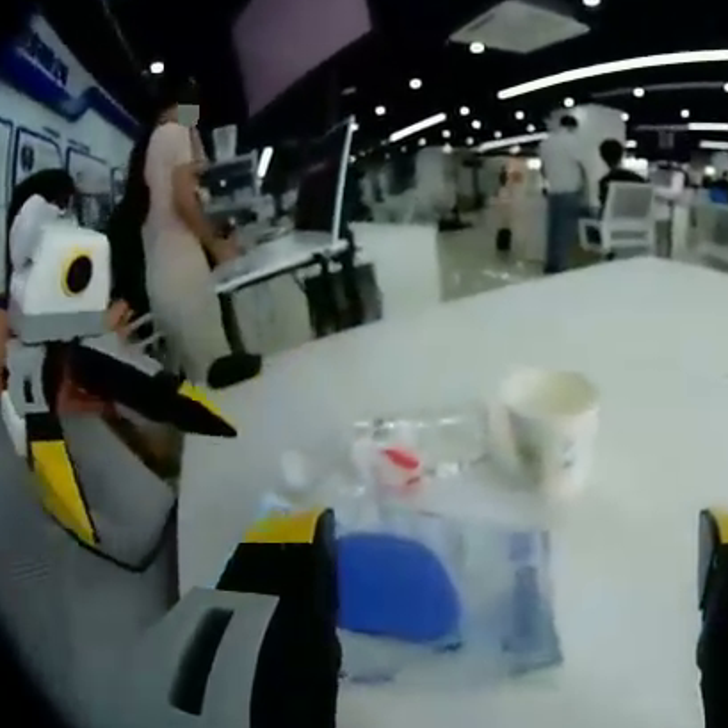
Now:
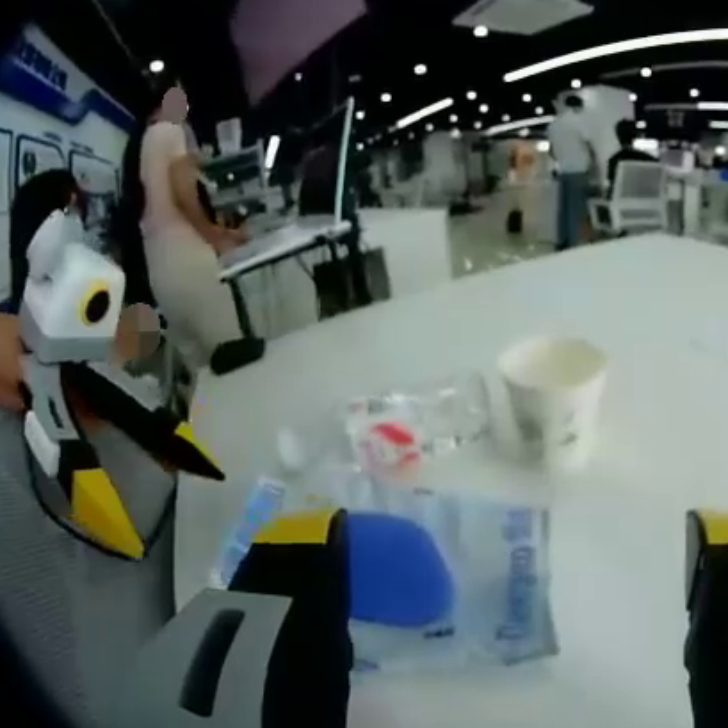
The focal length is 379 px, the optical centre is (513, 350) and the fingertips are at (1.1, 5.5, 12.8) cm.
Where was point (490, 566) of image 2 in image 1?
[495, 585]
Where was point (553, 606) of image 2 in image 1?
[557, 621]
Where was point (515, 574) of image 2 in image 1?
[519, 591]
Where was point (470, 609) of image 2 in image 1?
[478, 625]
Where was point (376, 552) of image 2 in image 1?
[384, 571]
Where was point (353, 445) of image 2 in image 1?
[357, 468]
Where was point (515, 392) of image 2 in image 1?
[515, 421]
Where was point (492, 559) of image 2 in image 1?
[497, 578]
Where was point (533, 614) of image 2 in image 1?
[538, 629]
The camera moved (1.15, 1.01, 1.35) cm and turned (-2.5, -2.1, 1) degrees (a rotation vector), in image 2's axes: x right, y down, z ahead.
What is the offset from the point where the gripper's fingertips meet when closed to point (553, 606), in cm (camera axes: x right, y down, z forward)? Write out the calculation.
In image 1: (557, 621)
Lens distortion: too large to triangulate
Estimated depth ≈ 16.8 cm
Right of the camera ≈ 2.1 cm
Down from the camera ≈ 13.7 cm
Offset = (right, down, depth) - fingertips = (2.1, 13.7, 16.8) - (1.1, 5.5, 12.8) = (1.0, 8.2, 4.0) cm
Would closing now pinch that exact spot? no
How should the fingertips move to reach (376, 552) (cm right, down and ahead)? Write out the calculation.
In image 1: (384, 571)
Lens distortion: noticeable, but triangulation still works here
Without the rotation = (384, 571) rotated by (2.5, 2.1, -1) degrees = (406, 549)
Shift in x = 406 - 376 = 30 px
Pixels from centre = 406 - 513 = -107 px
Depth = (focal length * move right - pixels from centre * move ahead) / shift = (379 * 1.15 - (-107) * 1.35) / 30 = (435.85 - (-144.45)) / 30 = 580.3 / 30 = 19.3 cm
Right of the camera ≈ -8.2 cm
Down from the camera ≈ 12.2 cm
Offset = (right, down, depth) - fingertips = (-8.2, 12.2, 19.3) - (1.1, 5.5, 12.8) = (-9.3, 6.7, 6.5) cm
Would closing now pinch that exact spot? no
